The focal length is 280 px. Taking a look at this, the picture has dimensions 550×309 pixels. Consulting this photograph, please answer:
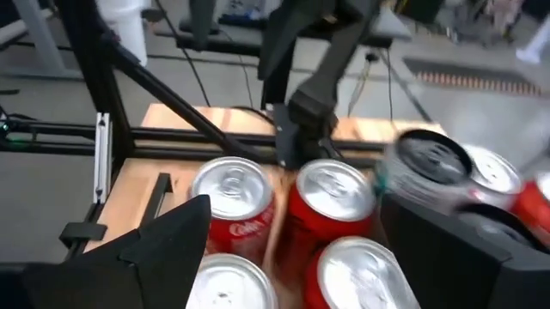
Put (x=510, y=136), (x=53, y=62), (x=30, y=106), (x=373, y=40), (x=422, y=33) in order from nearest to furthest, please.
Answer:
(x=373, y=40) → (x=30, y=106) → (x=53, y=62) → (x=510, y=136) → (x=422, y=33)

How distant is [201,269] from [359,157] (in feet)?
1.708

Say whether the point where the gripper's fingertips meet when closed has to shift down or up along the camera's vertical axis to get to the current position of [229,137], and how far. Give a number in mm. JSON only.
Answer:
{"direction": "up", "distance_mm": 54}

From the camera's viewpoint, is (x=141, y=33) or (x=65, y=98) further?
(x=141, y=33)

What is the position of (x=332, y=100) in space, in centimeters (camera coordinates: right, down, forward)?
(10.5, -9.7, 48.5)

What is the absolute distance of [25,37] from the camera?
7.987 ft

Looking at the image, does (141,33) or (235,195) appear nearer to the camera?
(235,195)

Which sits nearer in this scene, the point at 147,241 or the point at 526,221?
the point at 147,241

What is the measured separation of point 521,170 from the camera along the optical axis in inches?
79.99

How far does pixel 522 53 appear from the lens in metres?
3.793

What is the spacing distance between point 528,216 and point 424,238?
22.6 centimetres

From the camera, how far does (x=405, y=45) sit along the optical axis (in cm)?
360.2

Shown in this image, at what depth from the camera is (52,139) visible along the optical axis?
54.8cm

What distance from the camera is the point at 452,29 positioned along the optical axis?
4061mm

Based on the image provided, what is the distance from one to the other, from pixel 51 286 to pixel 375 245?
17.0cm

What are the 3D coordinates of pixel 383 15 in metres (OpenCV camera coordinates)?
(0.383, -0.481, 0.947)

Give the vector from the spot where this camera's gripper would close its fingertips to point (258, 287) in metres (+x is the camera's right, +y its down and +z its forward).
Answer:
(-0.018, 0.053, 0.042)

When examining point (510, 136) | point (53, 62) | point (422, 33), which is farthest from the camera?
point (422, 33)

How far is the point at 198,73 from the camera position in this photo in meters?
2.373

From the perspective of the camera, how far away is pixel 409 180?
0.184m

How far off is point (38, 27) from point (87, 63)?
6.698 ft

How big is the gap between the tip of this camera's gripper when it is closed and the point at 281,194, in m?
0.420

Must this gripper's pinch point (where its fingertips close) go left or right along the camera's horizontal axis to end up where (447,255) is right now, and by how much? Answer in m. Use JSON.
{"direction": "right", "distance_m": 0.036}

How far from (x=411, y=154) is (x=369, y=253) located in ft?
0.249

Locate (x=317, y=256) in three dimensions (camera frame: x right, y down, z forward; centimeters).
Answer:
(2.8, 6.2, 17.2)

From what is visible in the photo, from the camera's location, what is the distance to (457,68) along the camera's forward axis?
324.9 cm

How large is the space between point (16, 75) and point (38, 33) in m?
0.402
